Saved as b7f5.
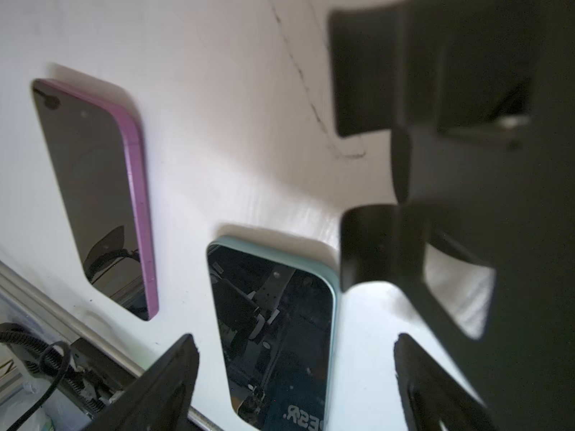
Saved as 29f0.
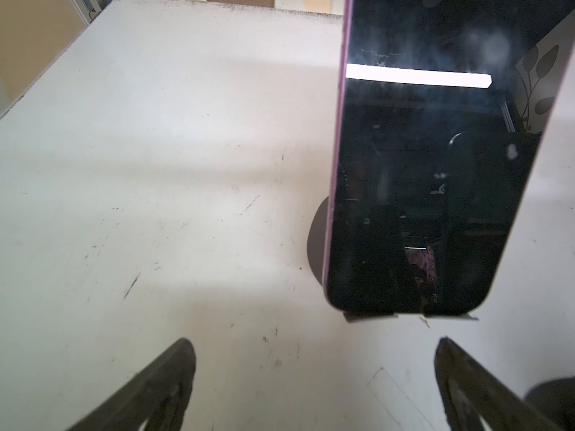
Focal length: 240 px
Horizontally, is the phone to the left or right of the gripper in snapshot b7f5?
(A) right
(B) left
(B) left
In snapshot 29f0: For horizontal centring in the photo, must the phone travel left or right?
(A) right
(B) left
(B) left
